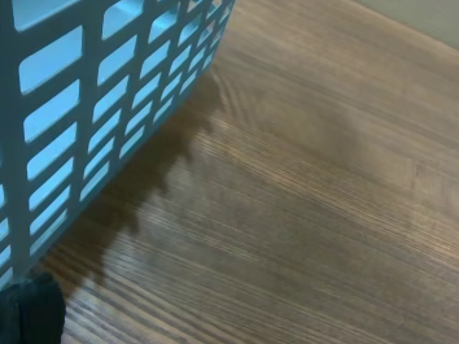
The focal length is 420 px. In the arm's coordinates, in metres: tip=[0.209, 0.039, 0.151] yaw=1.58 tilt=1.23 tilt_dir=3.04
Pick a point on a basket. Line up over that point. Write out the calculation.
Basket: at (0, 85)
Where the gripper would land: below the image
Gap right in the image ≈ -0.076 m
Gap up in the image ≈ 0.045 m
Image right, in the arm's axes = (cos(yaw), sin(yaw)) = (cos(1.58), sin(1.58)) = (-0.009, 1.000)
Image up, in the arm's axes = (-sin(yaw), cos(yaw)) = (-1.000, -0.009)
Move = gap right × image right + gap up × image up = -0.076 × (-0.009, 1.000) + 0.045 × (-1.000, -0.009) = (-0.044, -0.076) m
Target = tip + move = (0.209, 0.039) + (-0.044, -0.076) = (0.165, -0.037) m
Length of the move = √((-0.044)² + (-0.076)²) = 0.088 m
Already lined up (within 0.02 m)? 0.088 ≥ 0.02, so no
